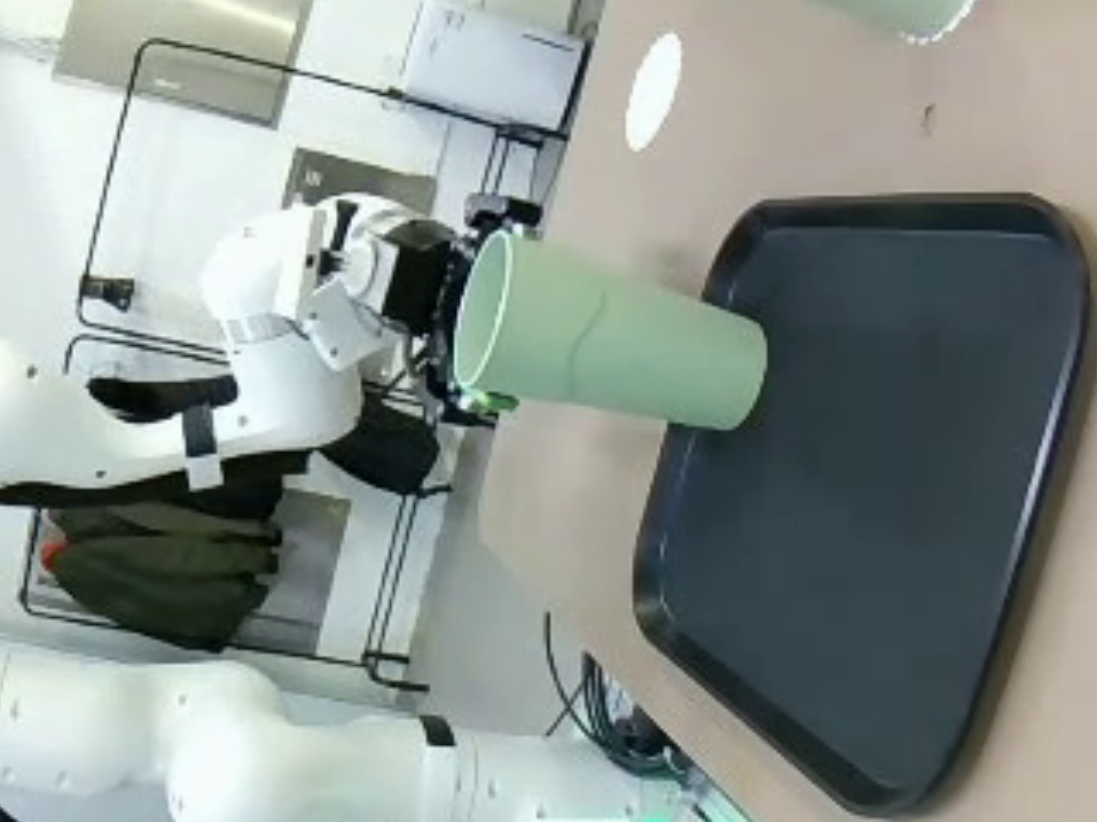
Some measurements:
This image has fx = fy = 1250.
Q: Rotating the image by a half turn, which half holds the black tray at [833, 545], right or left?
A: Left.
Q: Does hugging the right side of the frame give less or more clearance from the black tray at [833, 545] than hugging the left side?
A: Less.
